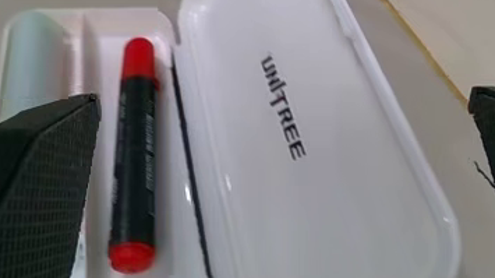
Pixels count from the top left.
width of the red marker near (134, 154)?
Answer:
0.6 inches
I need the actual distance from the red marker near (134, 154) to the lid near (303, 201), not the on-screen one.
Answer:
2.9 inches
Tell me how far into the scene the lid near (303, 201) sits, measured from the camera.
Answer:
7.3 inches
